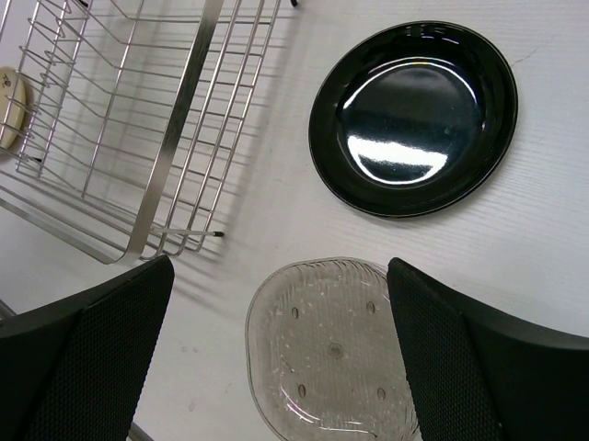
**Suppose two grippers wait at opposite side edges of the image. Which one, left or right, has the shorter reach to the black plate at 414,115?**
Right

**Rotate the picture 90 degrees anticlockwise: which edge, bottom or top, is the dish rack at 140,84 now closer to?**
Bottom

